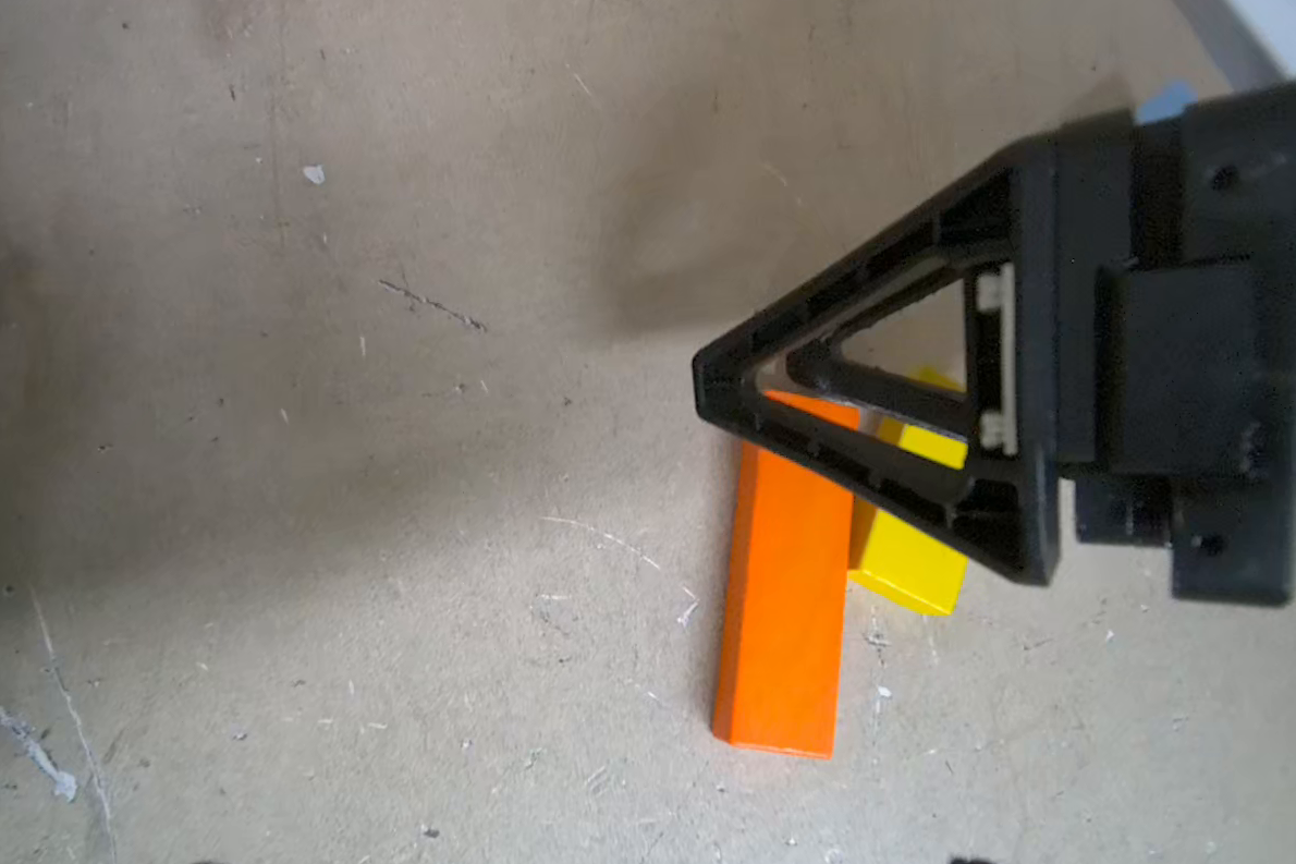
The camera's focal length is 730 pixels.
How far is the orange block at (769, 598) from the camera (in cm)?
19.5
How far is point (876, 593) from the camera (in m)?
0.213
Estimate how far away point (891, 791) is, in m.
0.207
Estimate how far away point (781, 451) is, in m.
0.158
